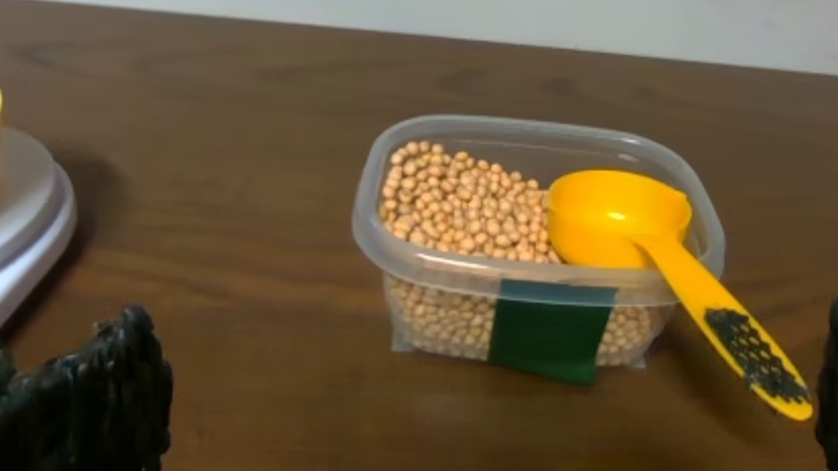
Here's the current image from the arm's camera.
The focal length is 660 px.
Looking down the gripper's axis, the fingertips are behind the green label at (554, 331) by 14.7 centimetres.
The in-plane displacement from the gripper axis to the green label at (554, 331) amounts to 3.0 centimetres to the right and 11.6 centimetres down.
